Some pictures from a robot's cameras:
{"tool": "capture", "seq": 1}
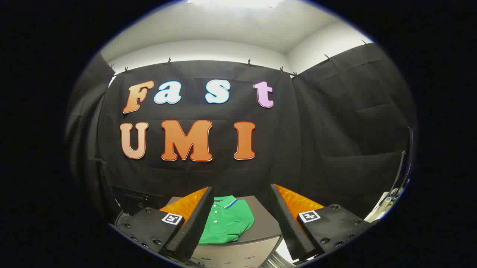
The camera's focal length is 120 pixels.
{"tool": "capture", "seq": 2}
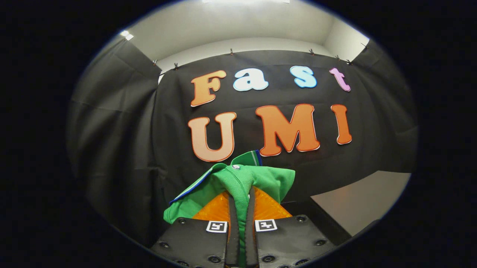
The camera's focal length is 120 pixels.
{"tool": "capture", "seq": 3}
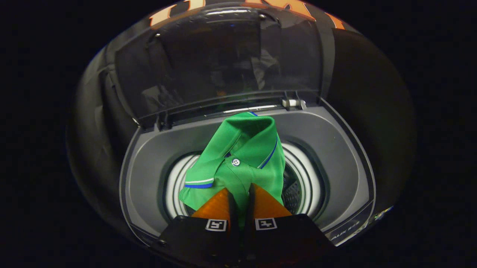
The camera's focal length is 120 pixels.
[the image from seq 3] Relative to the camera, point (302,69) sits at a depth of 20.1 cm.
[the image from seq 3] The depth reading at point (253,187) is 13.0 cm.
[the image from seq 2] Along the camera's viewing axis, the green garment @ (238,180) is 12.6 cm out.
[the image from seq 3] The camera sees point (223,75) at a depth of 21.0 cm.
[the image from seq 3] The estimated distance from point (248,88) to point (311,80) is 15.7 cm.
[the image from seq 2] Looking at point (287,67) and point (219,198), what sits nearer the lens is point (219,198).
